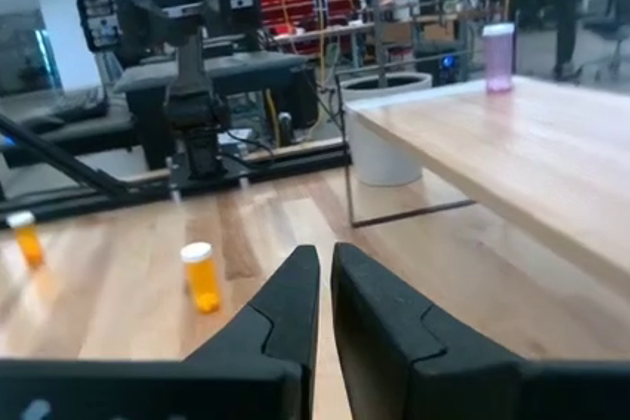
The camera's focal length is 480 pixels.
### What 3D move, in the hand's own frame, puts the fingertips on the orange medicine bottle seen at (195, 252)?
3.3 inches left; 5.9 inches down; 11.0 inches forward

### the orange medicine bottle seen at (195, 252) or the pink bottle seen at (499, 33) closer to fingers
orange medicine bottle

